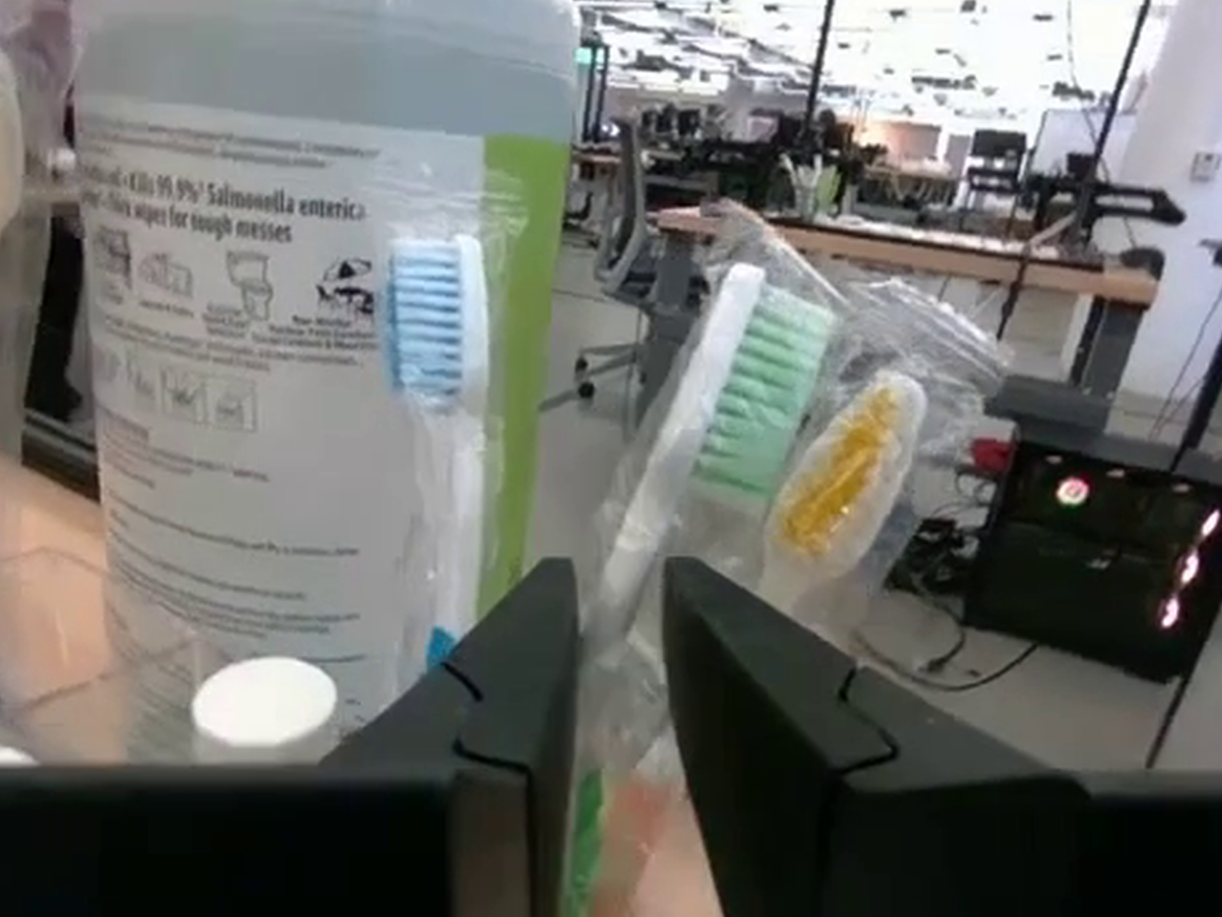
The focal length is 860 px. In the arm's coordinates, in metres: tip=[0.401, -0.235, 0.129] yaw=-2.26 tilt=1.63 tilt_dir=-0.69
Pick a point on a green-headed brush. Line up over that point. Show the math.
Green-headed brush: pixel (756, 388)
Where the gripper would land: (617, 588)
Offset right in the picture: about 0.015 m
Offset up in the picture: about 0.004 m
Picture right, in the arm's axes = (cos(yaw), sin(yaw)) = (cos(-2.26), sin(-2.26)) = (-0.636, -0.772)
Picture up, in the arm's axes = (-sin(yaw), cos(yaw)) = (0.772, -0.636)
Move = offset right * picture right + offset up * picture up = 0.015 * (-0.636, -0.772) + 0.004 * (0.772, -0.636) = (-0.006, -0.014) m
Goal = tip + move = (0.401, -0.235) + (-0.006, -0.014) = (0.395, -0.249) m
Length of the move = sqrt((-0.006)^2 + (-0.014)^2) = 0.015 m
Lined up before the move (within 0.02 m)? 0.015 < 0.02, so yes
